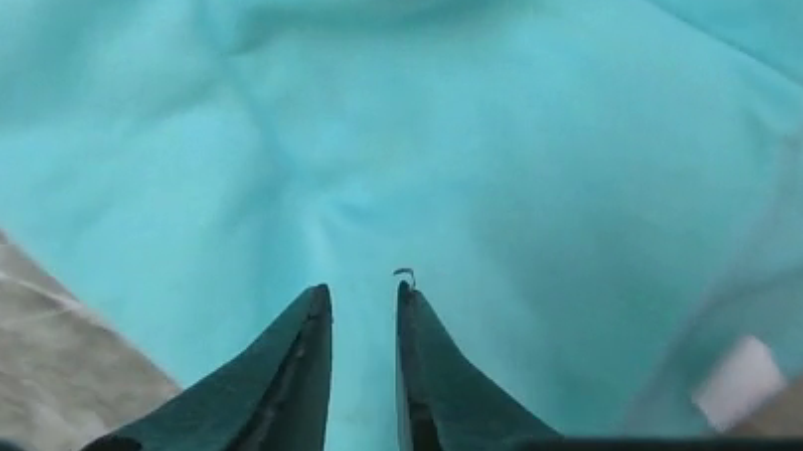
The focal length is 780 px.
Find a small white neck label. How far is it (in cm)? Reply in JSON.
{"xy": [746, 380], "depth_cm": 23.2}
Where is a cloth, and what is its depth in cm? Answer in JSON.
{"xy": [539, 24], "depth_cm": 20.5}
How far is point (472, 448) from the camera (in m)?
0.07
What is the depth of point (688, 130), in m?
0.22
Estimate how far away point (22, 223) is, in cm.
23.0
